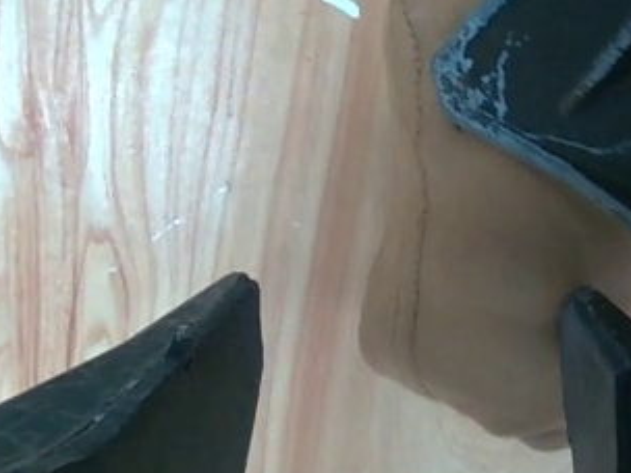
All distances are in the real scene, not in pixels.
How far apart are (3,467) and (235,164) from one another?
0.123 m

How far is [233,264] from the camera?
20.7 cm

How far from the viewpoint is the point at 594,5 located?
0.118m

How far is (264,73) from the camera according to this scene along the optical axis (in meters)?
0.191

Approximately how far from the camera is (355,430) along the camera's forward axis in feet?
0.723

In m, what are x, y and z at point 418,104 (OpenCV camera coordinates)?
(0.021, -0.026, 0.176)

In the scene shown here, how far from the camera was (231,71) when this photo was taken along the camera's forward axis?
19.1 cm

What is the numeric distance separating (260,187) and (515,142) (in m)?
0.075

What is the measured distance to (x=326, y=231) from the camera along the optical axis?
20.2 cm

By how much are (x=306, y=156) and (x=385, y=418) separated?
0.223ft

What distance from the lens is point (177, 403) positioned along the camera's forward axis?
10.6 cm

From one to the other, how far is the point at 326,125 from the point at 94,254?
6.0 centimetres

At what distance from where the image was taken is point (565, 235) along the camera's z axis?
0.541ft

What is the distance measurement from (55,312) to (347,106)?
83mm

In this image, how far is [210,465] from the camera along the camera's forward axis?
12.1 cm

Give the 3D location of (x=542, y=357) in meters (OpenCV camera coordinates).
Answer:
(0.045, 0.024, 0.171)

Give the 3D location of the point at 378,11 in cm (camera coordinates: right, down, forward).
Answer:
(1.4, -4.7, 18.4)

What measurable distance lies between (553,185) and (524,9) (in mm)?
41
